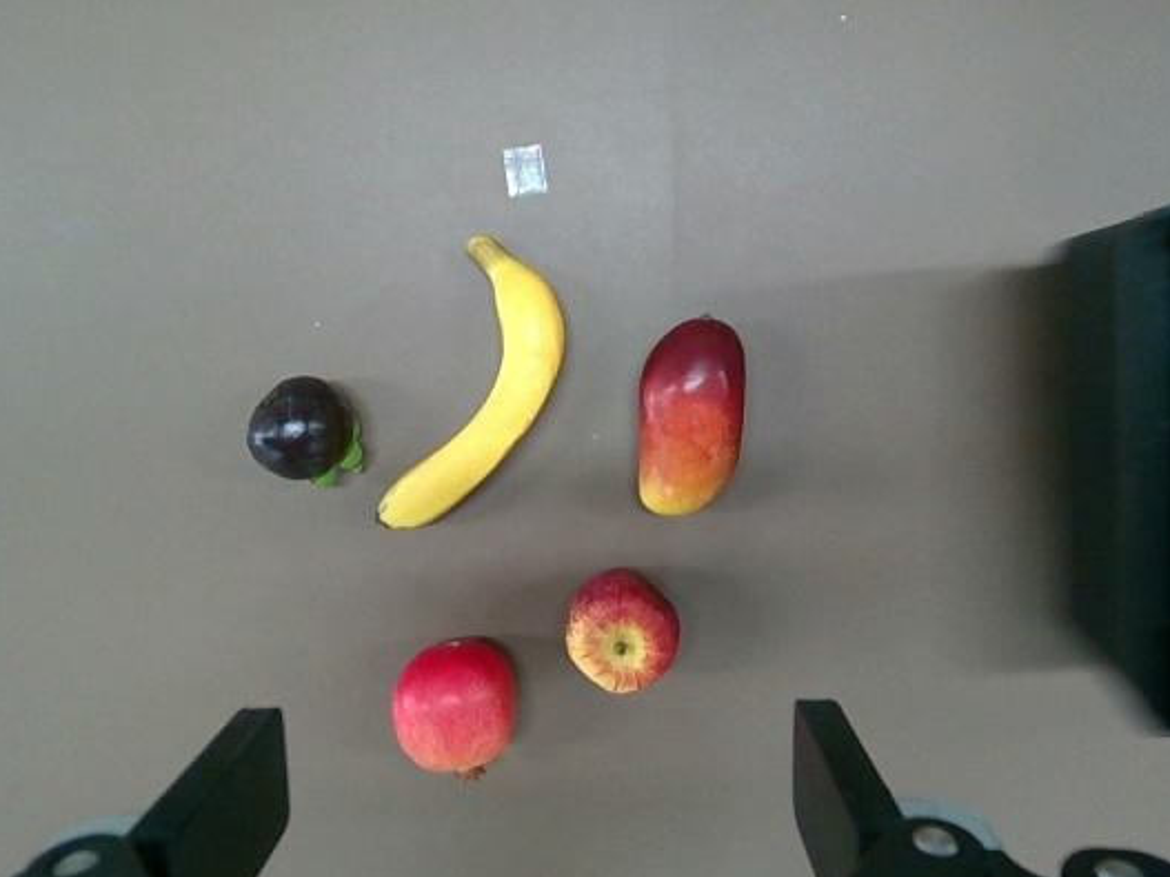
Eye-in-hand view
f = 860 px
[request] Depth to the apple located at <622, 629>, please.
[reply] 20.1in
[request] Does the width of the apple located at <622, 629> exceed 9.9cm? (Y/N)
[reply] N
